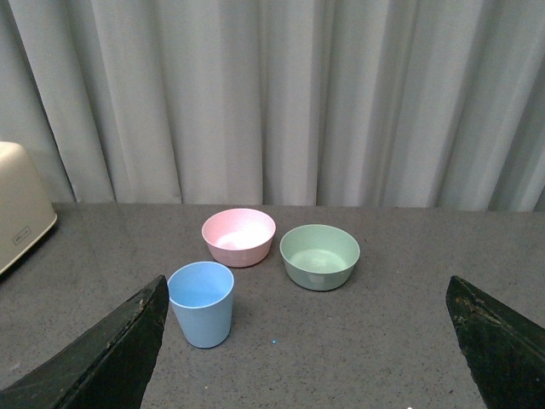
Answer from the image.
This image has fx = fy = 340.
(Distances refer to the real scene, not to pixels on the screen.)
The spot at (272, 198) from the spot at (75, 250), distance?

approximately 39.2cm

The spot at (46, 341) to the toaster @ (21, 214), how far? Write "N/A" for anything that's not in the picture.

approximately 23.9cm

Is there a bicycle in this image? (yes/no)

no

Tell me the distance from the camera to the spot at (299, 77).

approximately 58.9cm

